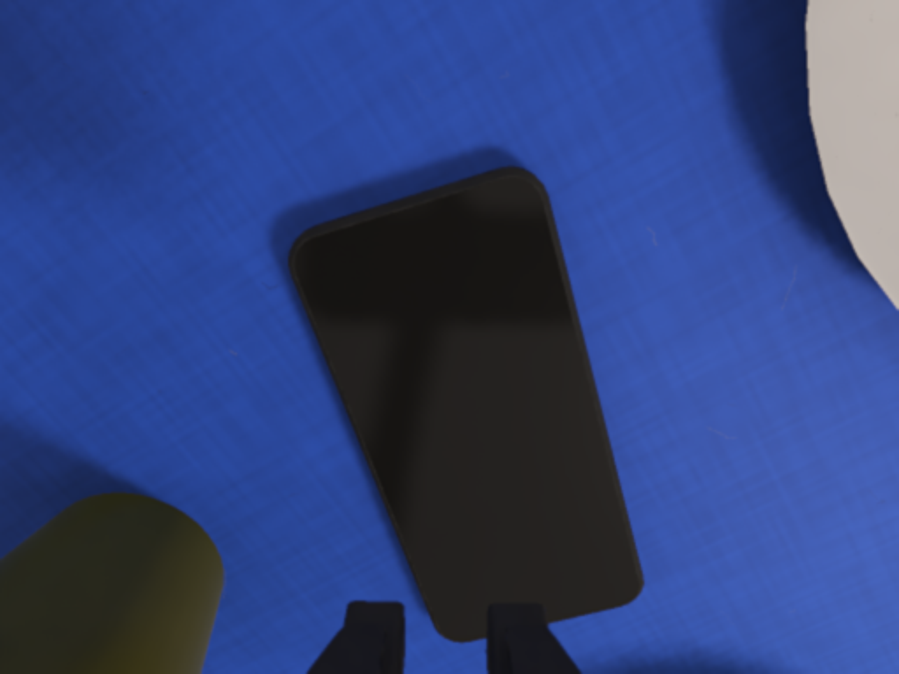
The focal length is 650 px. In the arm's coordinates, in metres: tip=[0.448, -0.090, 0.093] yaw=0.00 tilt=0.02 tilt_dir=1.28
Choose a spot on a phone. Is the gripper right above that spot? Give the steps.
Phone: pixel (473, 397)
Going straight down, the gripper lands at: (447, 404)
Error right in the picture ≈ 0.007 m
Error up in the picture ≈ 0.002 m
Picture right, in the arm's axes = (cos(yaw), sin(yaw)) = (cos(0.00), sin(0.00)) = (1.000, 0.000)
Picture up, in the arm's axes = (-sin(yaw), cos(yaw)) = (0.000, 1.000)
Move = error right * picture right + error up * picture up = 0.007 * (1.000, 0.000) + 0.002 * (0.000, 1.000) = (0.007, 0.002) m
New position = tip + move = (0.448, -0.090) + (0.007, 0.002) = (0.455, -0.088) m
Distance to move = sqrt(0.007^2 + 0.002^2) = 0.007 m
Lined up (within 0.02 m)? 0.007 < 0.02, so yes
